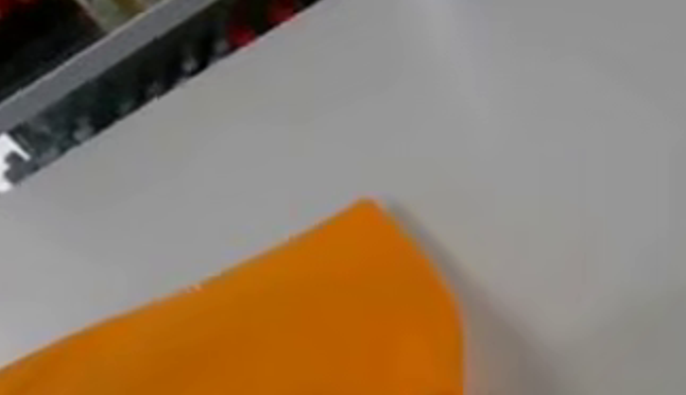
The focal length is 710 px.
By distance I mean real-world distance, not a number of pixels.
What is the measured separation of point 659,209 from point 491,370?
90 mm

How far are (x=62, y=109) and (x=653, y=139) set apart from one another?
1.317 meters

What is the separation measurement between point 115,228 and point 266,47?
17.5 centimetres

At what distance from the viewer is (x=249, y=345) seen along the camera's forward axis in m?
0.319

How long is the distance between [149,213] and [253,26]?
772mm

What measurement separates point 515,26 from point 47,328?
1.111ft

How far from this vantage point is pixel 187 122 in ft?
1.800

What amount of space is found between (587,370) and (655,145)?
0.108m

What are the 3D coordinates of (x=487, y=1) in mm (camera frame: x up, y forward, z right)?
(119, 435, 89)

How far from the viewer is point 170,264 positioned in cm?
43.2

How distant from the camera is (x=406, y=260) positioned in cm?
30.8

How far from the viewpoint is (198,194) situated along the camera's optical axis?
0.470 meters

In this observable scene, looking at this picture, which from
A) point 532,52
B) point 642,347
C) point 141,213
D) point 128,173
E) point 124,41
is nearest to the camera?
point 642,347

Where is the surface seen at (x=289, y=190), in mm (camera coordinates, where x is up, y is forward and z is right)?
(3, 414, -29)

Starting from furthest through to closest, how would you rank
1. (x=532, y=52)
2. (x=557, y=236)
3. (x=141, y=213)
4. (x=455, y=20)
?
(x=141, y=213)
(x=455, y=20)
(x=532, y=52)
(x=557, y=236)

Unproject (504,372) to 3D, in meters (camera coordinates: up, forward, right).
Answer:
(-0.064, 0.249, 0.059)

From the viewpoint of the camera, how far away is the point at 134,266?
45.4 centimetres

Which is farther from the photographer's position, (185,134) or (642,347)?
(185,134)

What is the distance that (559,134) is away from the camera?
12.63 inches

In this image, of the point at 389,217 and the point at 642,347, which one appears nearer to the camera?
the point at 642,347

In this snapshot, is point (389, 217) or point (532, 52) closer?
point (389, 217)

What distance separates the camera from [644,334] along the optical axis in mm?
228

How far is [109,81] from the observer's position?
142.1 centimetres
